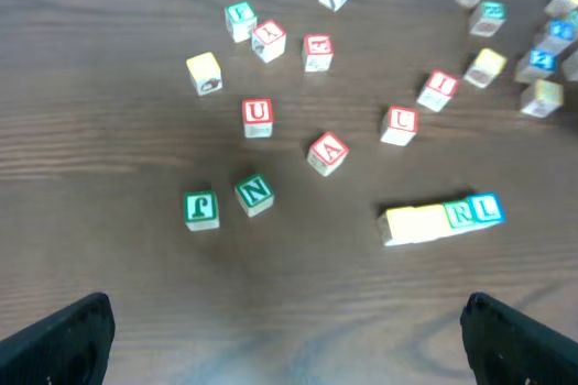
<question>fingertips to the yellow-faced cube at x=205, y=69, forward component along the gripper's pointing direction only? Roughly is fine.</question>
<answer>Approx. 344 mm</answer>
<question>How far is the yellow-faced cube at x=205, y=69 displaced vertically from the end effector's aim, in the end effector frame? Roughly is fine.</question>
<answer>15 mm up</answer>
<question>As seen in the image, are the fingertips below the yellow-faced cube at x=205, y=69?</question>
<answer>Yes</answer>
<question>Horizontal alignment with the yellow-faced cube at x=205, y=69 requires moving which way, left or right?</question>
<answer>Left</answer>
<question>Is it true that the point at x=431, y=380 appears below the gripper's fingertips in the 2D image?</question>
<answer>Yes</answer>
